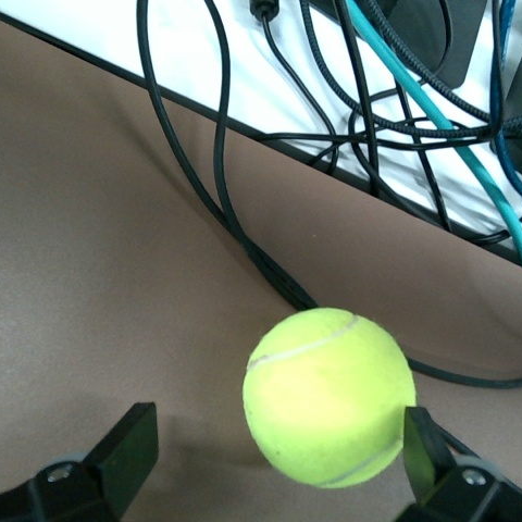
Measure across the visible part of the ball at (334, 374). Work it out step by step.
Actual span ~ 6.3 cm
Opposite edges: (300, 481), (354, 315)
Span in the image = sqrt((354 - 300)**2 + (481 - 315)**2) = 175 px
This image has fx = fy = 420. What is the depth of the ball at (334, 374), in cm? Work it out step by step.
Depth = focal length * actual span / span in the image = 420 * 6.3 / 175 = 15.1 cm
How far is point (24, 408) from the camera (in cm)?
15.8
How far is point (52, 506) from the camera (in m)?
0.095
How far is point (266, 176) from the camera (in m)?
0.224
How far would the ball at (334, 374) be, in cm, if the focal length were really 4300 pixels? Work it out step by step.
Depth = focal length * actual span / span in the image = 4300 * 6.3 / 175 = 154.8 cm
